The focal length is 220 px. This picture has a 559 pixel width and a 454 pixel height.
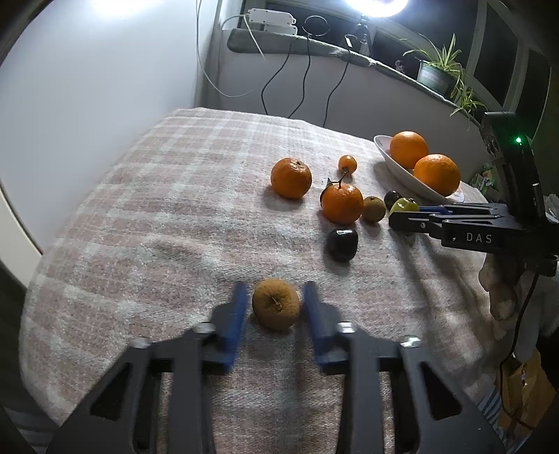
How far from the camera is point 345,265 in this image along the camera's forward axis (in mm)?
153

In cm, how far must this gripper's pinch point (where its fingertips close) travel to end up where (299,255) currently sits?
3.3

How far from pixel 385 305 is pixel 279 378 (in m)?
0.090

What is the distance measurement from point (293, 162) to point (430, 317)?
18.0 centimetres

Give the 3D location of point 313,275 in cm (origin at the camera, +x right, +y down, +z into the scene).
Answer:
(2.6, 2.9, 14.3)

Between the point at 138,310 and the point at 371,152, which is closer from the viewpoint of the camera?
the point at 138,310

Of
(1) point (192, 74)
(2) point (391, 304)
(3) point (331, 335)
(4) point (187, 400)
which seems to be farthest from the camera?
(1) point (192, 74)

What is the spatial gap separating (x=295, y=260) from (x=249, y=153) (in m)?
0.155

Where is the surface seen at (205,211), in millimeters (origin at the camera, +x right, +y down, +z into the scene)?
(-56, -17, 165)

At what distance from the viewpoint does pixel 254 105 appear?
22.18 inches

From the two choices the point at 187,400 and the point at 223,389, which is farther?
the point at 223,389

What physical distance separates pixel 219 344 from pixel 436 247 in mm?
231

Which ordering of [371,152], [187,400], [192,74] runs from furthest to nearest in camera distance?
[192,74]
[371,152]
[187,400]

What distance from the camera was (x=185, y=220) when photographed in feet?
0.510

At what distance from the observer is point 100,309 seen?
9.4 cm

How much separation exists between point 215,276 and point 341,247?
89mm

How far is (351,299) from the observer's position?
13.5 centimetres

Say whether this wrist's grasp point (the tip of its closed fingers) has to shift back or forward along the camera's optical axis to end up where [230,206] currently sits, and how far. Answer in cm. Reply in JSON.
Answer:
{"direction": "forward", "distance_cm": 4.4}

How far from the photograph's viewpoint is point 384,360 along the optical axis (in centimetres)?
6.2

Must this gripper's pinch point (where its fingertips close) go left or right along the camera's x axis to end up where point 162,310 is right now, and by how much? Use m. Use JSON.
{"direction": "left", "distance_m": 0.065}

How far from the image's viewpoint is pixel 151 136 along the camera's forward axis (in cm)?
24.7

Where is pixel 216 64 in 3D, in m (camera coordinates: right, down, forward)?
(-0.174, -0.492, 0.471)

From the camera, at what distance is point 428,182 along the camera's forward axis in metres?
0.227

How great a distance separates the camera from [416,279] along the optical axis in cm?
15.3

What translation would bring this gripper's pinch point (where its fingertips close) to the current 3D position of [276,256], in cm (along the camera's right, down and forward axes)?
(0.1, -1.8, 1.8)

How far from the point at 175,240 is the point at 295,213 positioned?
9.9 centimetres

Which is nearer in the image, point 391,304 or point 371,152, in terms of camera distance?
point 391,304
